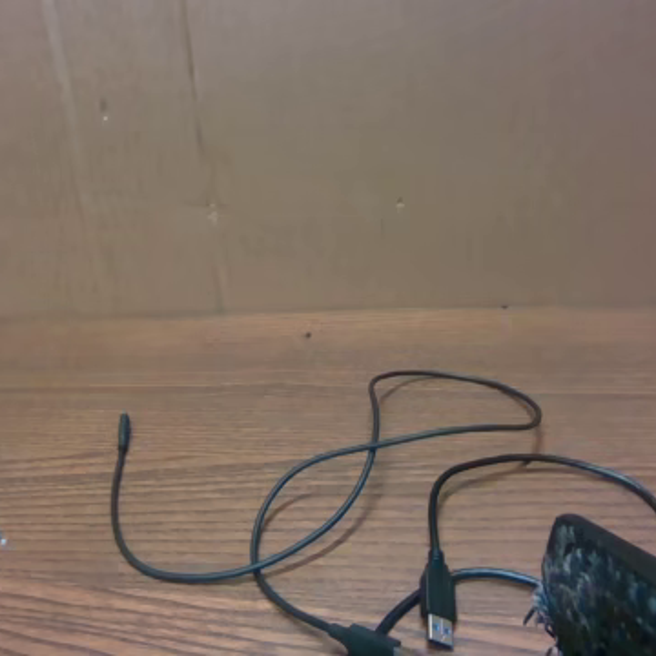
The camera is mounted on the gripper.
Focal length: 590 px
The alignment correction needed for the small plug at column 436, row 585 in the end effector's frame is 8.8 centimetres to the right and 16.9 centimetres down.
